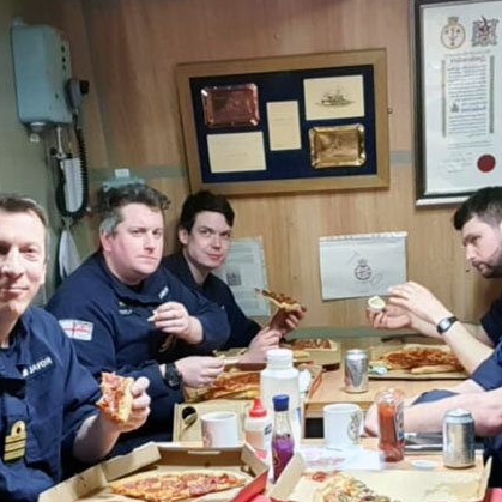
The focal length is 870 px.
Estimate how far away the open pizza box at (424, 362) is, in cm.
336.1
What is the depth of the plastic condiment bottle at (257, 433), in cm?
236.1
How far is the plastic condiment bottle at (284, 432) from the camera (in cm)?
227.7
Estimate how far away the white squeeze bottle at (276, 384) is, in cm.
260.2
